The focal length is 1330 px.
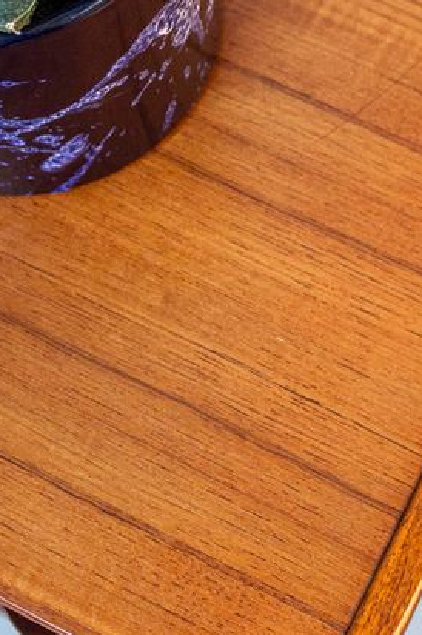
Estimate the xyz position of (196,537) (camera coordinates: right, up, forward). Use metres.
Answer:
(-0.01, -0.10, 0.62)

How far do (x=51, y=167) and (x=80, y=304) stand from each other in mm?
69

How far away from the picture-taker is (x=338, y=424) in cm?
64

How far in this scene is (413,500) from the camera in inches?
24.5

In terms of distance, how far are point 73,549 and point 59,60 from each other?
0.22 m

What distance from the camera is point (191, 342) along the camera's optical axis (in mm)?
650

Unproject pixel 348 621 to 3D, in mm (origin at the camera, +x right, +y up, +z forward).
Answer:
(62, -135, 607)

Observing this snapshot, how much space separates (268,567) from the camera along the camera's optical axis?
615mm

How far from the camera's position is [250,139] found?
0.68m

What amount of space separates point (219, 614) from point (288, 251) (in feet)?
0.58

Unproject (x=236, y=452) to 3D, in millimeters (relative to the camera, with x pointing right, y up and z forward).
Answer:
(12, -63, 634)

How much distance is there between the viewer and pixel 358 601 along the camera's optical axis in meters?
0.61

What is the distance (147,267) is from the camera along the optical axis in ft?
2.18

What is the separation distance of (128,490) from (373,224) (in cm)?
18

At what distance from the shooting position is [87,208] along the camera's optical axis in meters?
0.67

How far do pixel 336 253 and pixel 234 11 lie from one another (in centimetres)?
15

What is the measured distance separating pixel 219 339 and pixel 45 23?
7.7 inches

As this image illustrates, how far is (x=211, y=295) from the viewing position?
658mm
